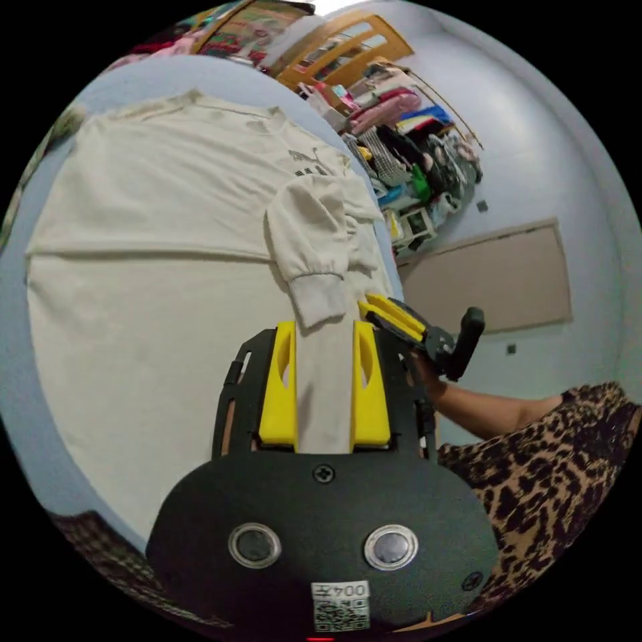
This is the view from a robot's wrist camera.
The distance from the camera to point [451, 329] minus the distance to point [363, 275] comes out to 62.8 in.
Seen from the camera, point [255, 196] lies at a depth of 8.2 in.
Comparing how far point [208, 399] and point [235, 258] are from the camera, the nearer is point [208, 399].
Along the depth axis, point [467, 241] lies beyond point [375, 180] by 17.8 in.
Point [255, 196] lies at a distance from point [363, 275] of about 9.6 in.
